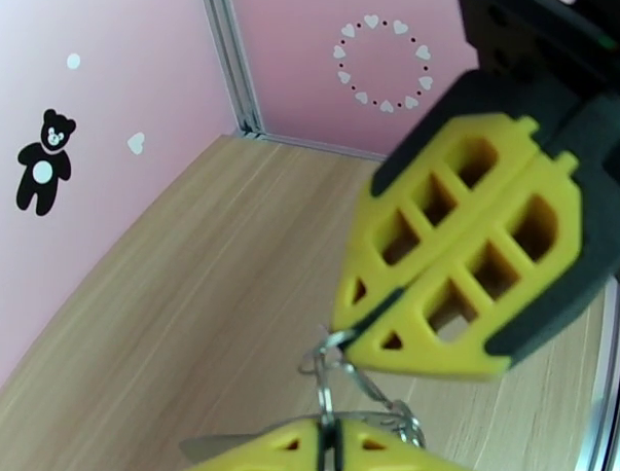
- How far is the spot at column 165, row 129 from where the picture was taken?
- 70 centimeters
- How distant is the spot at column 566, row 37 from the spot at column 474, row 279?
- 6 centimeters
- How distant is the spot at column 300, row 129 from the spot at column 46, row 440?
- 70 centimeters
- Range to the spot at column 566, row 37?
- 7 centimeters
- What's nearer the camera in this picture, the spot at column 474, row 279 or the spot at column 46, row 440?
- The spot at column 474, row 279
- Does the camera see the spot at column 300, row 129 at a greater distance than the spot at column 87, row 377? Yes or no?
- Yes
- So how far away from us is the spot at column 77, row 306 in this picture?
- 57 centimeters
